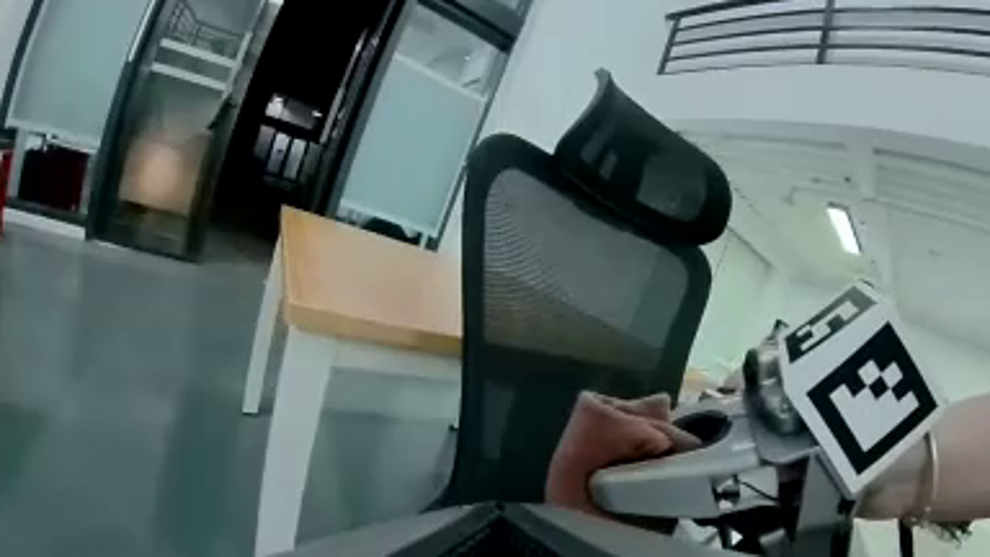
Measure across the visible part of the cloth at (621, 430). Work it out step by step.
True size ≈ 9.1 cm
Endpoints: (547, 478), (669, 400)
Apparent size = sqrt((669 - 547)^2 + (478 - 400)^2) = 145 px
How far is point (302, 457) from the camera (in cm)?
43.9
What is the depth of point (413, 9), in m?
2.387
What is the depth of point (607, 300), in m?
0.523
